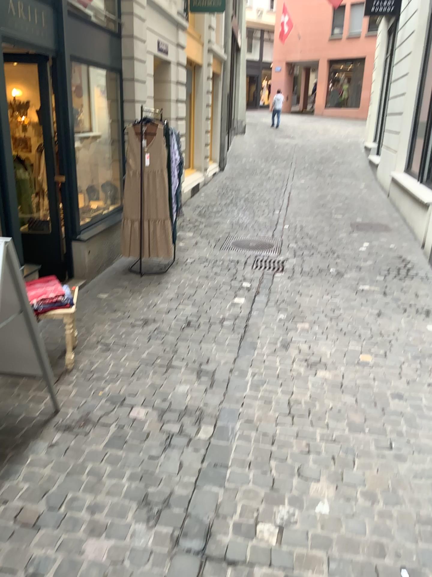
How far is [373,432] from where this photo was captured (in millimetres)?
2633

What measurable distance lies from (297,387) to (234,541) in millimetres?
1298

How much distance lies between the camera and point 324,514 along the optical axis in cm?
206

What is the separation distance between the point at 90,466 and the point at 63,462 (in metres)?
0.14

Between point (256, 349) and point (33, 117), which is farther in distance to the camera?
point (33, 117)

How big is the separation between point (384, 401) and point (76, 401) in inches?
73.5

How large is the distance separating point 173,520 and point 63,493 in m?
0.52

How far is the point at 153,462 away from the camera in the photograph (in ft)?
7.76

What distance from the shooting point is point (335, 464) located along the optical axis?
2369 millimetres

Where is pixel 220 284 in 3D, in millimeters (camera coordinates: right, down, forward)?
(54, 18, 4777)

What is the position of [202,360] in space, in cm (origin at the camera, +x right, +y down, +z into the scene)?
(-9, 56, 340)

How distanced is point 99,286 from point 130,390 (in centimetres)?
205

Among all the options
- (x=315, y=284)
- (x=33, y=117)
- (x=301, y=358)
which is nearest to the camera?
(x=301, y=358)

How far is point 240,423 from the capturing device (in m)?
2.68

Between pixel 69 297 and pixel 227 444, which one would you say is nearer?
pixel 227 444

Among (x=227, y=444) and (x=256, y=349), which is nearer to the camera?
(x=227, y=444)

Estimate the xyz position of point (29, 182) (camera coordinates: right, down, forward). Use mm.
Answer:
(-1543, -825, 3975)

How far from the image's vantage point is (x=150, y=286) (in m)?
4.76

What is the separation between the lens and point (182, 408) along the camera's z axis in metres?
2.82

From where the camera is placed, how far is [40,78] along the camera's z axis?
4.35 metres

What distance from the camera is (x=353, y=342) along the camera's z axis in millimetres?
3740

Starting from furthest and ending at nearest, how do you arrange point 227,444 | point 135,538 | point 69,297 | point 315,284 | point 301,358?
point 315,284, point 301,358, point 69,297, point 227,444, point 135,538

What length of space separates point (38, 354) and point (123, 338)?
1.22m
